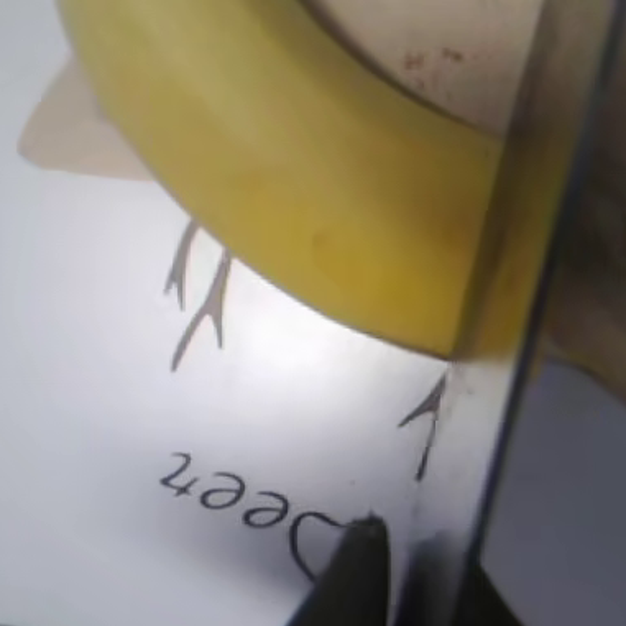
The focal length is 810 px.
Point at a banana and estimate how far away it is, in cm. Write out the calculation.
Location: (347, 189)
Edges: (215, 234), (342, 50)
Size in the image = √((342 - 215)² + (234 - 50)²) = 224 px
Real size ≈ 3.5 cm
Distance from the camera = focal length · real size / size in the image = 810 · 3.5 / 224 = 12.7 cm
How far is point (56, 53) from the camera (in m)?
0.152
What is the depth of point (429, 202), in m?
0.120
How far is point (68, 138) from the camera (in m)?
0.153
